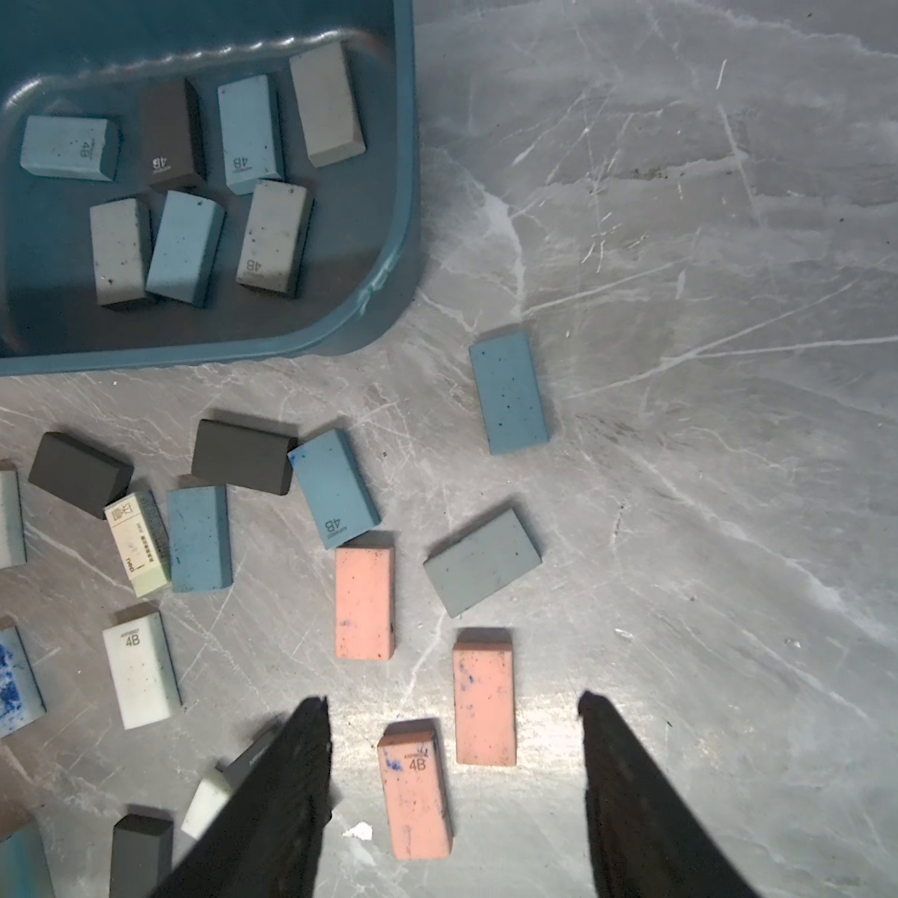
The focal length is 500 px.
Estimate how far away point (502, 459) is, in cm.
21.9
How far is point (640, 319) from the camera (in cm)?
21.2
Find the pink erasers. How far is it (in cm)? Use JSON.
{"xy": [363, 603], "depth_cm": 21.6}
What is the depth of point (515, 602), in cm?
21.7
